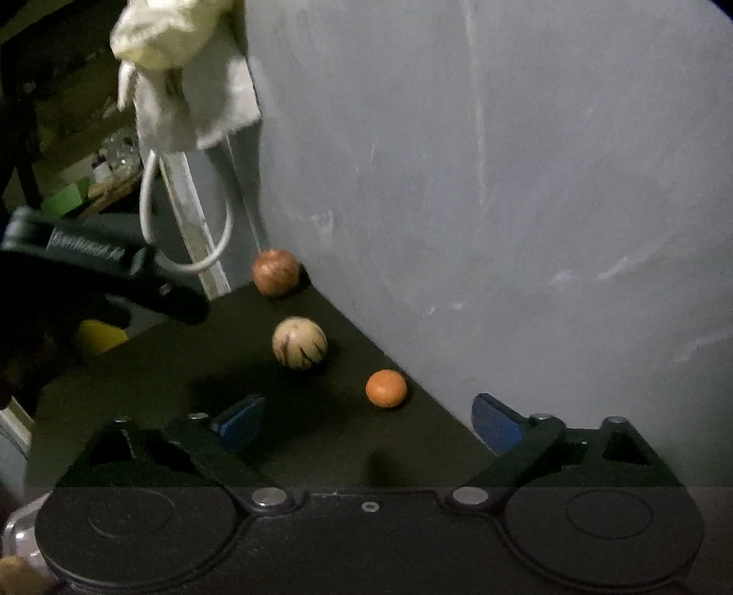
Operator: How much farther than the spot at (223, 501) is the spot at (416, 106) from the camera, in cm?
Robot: Around 11cm deeper.
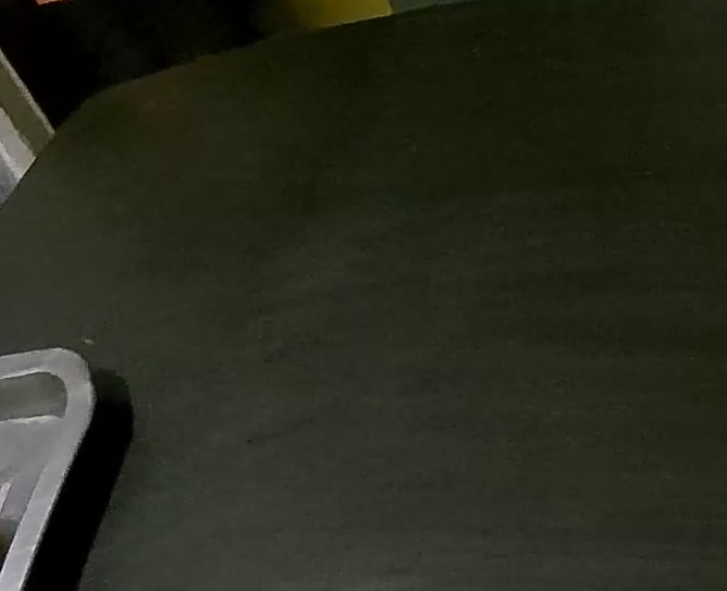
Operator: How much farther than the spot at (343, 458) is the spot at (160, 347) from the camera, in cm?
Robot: Around 7cm deeper.
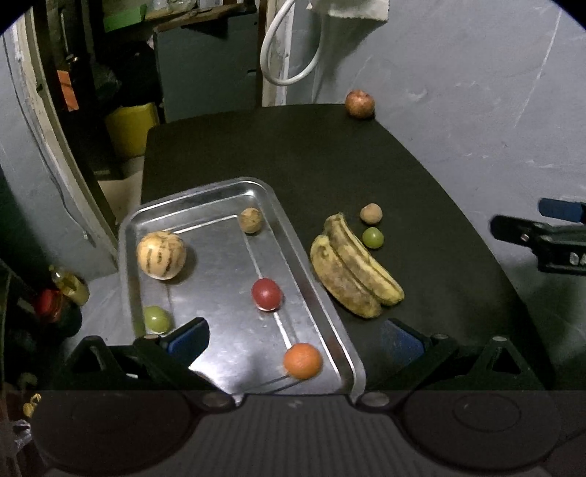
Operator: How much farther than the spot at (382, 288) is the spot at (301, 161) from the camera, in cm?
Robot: Around 15cm deeper.
